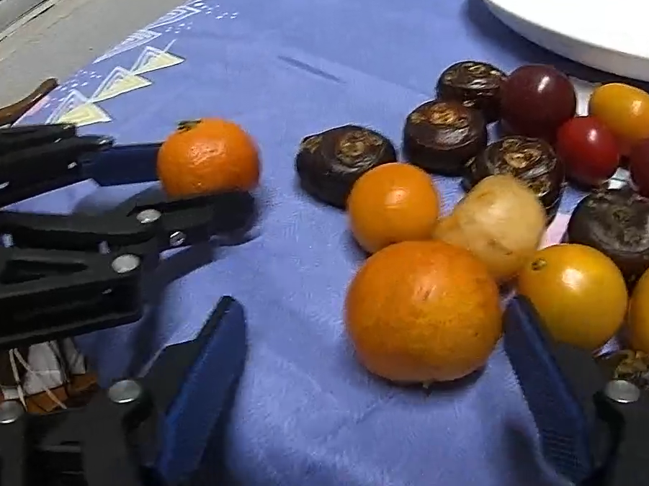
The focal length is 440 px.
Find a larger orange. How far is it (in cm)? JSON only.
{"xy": [421, 310], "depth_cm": 10.8}
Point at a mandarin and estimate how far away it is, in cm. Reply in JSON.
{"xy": [207, 156], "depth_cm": 16.4}
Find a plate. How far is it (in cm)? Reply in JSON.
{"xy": [624, 10], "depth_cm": 30.4}
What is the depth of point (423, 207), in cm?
15.8
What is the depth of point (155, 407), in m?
0.070
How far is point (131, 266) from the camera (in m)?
0.107
